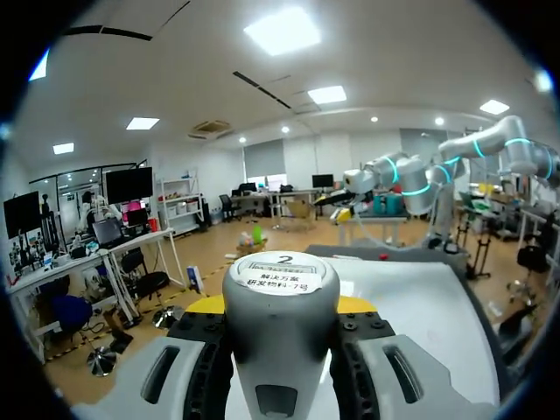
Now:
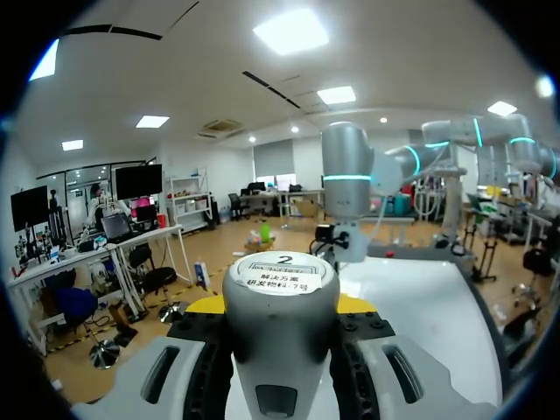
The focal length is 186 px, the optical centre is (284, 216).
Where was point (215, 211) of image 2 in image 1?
[207, 213]
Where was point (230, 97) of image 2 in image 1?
[220, 98]
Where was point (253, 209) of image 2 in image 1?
[244, 210]
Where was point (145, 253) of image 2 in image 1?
[138, 257]
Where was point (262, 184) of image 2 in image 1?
[253, 184]
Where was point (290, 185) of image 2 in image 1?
[281, 186]
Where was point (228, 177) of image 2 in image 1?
[219, 178]
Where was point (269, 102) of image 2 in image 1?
[260, 103]
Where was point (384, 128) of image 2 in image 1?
[375, 126]
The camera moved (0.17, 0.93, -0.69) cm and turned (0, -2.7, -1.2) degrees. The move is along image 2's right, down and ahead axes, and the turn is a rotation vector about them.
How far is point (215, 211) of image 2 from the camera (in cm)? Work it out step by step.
In image 1: (207, 213)
Lens distortion: small
Without the rotation = (207, 213) rotated by (0, 2.7, 1.2) degrees = (217, 212)
Disparity in x = 217 - 215 = 2 px, too small to triangulate
Estimated depth ≈ 505.7 cm
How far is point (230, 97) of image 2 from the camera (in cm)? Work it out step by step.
In image 1: (220, 98)
Lens distortion: too large to triangulate
Estimated depth ≈ 257.1 cm
